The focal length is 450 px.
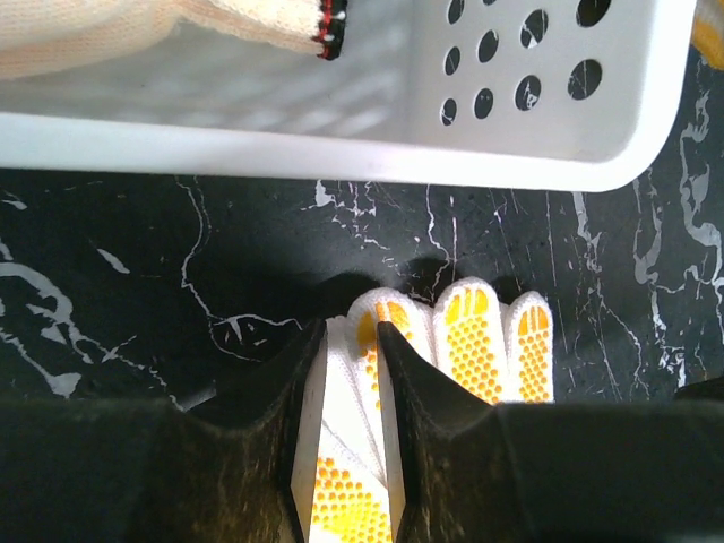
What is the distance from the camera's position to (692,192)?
22.1 centimetres

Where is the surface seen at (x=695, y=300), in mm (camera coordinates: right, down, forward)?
(186, 13, 238)

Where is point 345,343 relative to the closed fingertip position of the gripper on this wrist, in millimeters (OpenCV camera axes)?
(-2, 4, 2)

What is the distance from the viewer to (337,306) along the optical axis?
15.9 centimetres

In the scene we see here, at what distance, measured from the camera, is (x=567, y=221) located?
0.633 ft

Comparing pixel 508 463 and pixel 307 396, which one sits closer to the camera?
pixel 508 463

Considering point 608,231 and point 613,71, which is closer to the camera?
point 613,71

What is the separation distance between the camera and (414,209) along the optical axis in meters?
0.16

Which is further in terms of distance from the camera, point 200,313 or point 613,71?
point 200,313

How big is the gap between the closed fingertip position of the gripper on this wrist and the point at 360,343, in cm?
0.5

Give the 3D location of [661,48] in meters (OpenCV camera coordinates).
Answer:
(0.058, -0.043, 0.082)

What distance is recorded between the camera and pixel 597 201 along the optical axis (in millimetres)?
198

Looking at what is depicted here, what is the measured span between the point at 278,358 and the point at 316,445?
26 mm

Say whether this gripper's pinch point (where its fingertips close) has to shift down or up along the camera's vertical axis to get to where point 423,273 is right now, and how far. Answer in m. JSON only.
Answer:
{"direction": "up", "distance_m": 0.020}

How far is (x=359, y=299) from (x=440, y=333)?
0.108ft

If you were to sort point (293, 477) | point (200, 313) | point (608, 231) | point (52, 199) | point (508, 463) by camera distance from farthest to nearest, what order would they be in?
point (608, 231), point (200, 313), point (52, 199), point (293, 477), point (508, 463)

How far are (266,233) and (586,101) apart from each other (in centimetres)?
9.6

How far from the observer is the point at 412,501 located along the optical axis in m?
0.06

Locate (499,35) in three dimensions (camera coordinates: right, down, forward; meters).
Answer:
(0.038, -0.063, 0.115)

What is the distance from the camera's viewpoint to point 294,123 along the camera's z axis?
138 millimetres

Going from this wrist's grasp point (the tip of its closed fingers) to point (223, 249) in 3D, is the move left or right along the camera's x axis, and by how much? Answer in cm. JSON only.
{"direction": "left", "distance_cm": 4.0}

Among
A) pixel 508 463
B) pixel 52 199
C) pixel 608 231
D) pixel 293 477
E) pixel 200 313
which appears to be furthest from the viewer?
pixel 608 231

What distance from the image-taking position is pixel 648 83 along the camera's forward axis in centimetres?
8.3

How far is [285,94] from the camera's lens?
0.444 ft

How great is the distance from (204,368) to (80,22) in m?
0.10

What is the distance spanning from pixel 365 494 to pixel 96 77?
0.511 feet

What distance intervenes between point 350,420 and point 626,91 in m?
0.12
